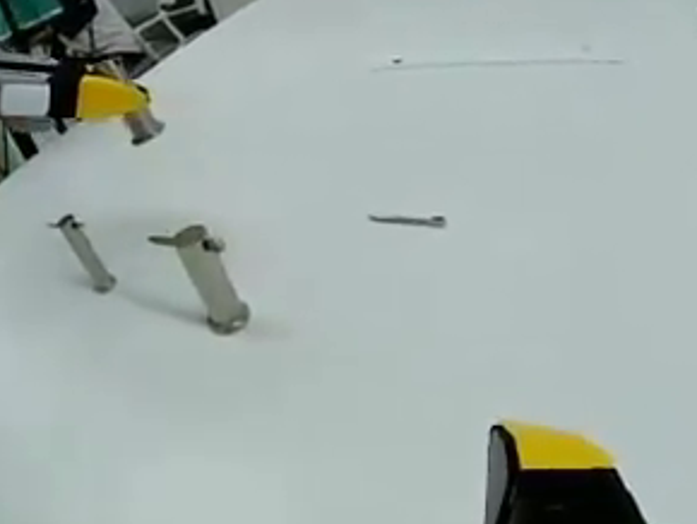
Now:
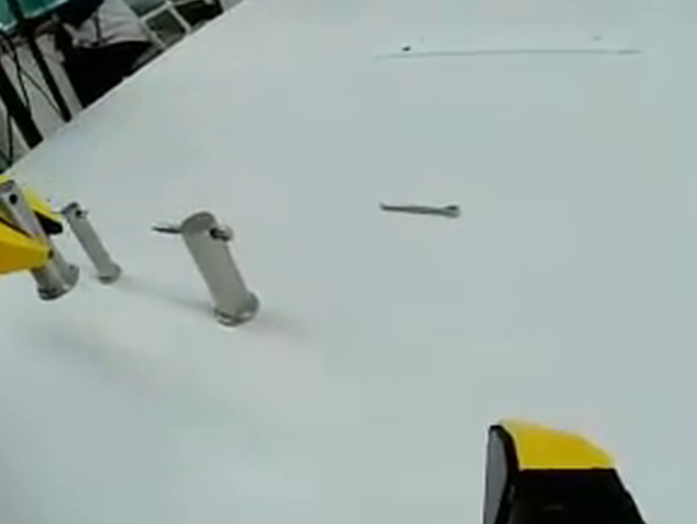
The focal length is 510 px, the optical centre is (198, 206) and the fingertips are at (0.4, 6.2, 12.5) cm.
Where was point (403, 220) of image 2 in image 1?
[391, 231]
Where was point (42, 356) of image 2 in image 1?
[38, 363]
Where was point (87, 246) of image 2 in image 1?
[83, 257]
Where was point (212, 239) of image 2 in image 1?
[205, 250]
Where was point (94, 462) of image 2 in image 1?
[89, 465]
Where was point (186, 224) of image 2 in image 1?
[179, 236]
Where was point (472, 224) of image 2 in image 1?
[460, 234]
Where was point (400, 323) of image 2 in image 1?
[388, 330]
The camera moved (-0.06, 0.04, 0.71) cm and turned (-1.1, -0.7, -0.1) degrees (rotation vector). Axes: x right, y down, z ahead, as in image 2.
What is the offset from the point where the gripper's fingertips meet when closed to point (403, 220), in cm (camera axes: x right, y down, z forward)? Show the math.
Same point in image 1: (391, 231)
Lens distortion: small
Corrected for the turn = (391, 231) rotated by (1.1, 0.7, 0.1) degrees = (398, 222)
Shift in x = 398 - 403 = -5 px, too small to triangulate
Depth ≈ 29.9 cm
Right of the camera ≈ 12.7 cm
Down from the camera ≈ 0.9 cm
From the fingertips = (right, down, depth) - fingertips = (12.7, 0.9, 29.9) - (0.4, 6.2, 12.5) = (12.3, -5.3, 17.4) cm
Between the fingers? no
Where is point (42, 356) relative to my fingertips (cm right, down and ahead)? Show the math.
Same point in image 1: (38, 363)
Lens distortion: too large to triangulate
Depth ≈ 32.0 cm
Right of the camera ≈ -10.5 cm
Down from the camera ≈ 10.1 cm
From the fingertips = (right, down, depth) - fingertips = (-10.5, 10.1, 32.0) - (0.4, 6.2, 12.5) = (-10.9, 3.9, 19.5) cm
Between the fingers? no
